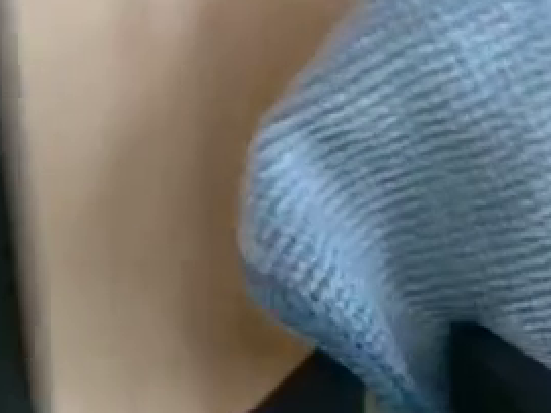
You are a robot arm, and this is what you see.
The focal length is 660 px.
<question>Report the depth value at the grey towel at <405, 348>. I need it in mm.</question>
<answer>99 mm.</answer>
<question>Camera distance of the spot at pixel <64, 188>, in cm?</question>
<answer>10.7 cm.</answer>
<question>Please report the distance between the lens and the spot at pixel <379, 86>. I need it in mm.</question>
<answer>91 mm.</answer>
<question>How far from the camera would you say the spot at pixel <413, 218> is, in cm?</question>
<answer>9.5 cm.</answer>
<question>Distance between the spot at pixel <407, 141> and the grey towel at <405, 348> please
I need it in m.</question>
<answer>0.032 m.</answer>
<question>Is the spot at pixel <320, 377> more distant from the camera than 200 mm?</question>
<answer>No.</answer>
